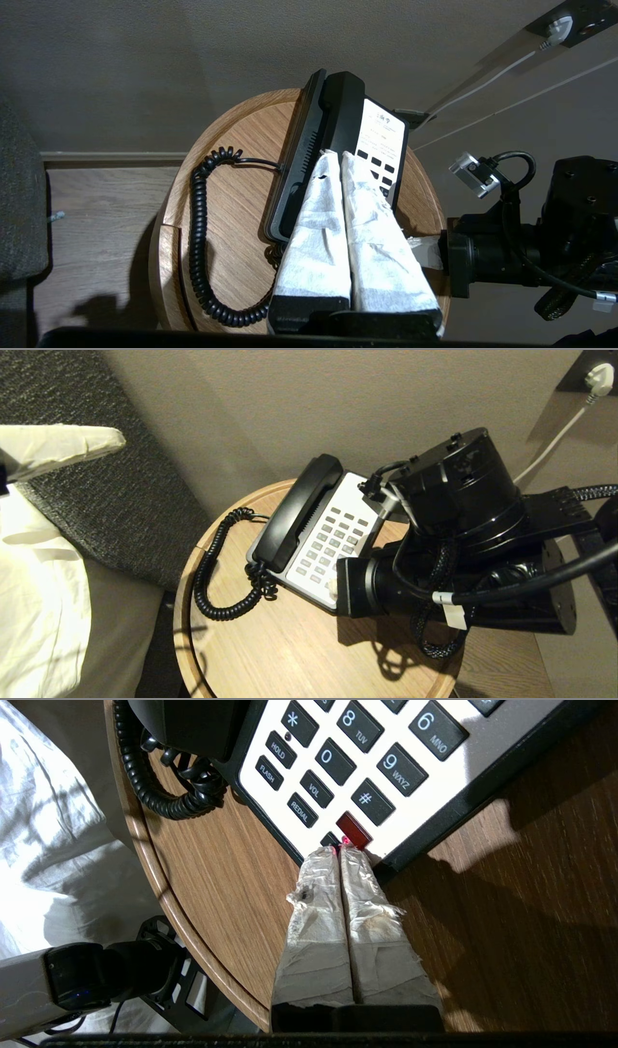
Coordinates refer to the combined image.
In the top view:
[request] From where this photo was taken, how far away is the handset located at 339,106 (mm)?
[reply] 344 mm or so.
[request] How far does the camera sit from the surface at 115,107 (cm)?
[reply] The surface at 115,107 sits about 52 cm away.
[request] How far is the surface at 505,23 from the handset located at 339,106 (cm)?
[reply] They're about 38 cm apart.
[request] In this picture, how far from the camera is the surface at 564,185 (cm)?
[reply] Looks like 24 cm.
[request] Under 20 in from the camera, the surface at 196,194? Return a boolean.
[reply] true
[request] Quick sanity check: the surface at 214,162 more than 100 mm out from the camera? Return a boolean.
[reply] true
